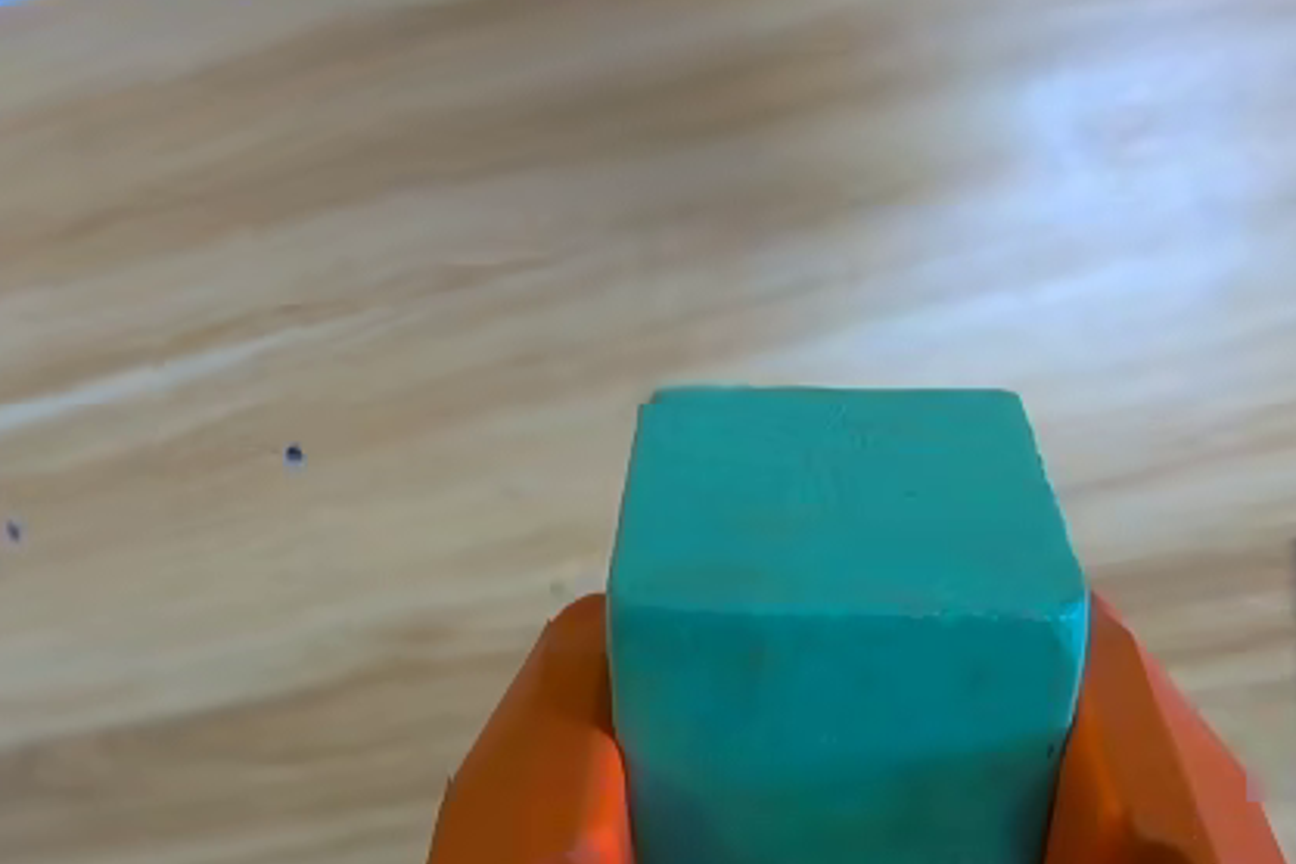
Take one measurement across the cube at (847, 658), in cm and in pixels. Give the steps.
True span ≈ 4.2 cm
Endpoints: (610, 658), (1083, 658)
Span in pixels = 1083 − 610 = 473 px
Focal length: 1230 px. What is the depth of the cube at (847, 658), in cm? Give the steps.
Distance = focal length × true span ÷ span in pixels = 1230 × 4.2 ÷ 473 = 10.9 cm
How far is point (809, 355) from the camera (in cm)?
22.2
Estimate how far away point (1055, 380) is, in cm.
22.2
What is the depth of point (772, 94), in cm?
19.9
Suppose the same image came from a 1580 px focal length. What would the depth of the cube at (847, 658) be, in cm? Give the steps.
Distance = focal length × true span ÷ span in pixels = 1580 × 4.2 ÷ 473 = 14.0 cm
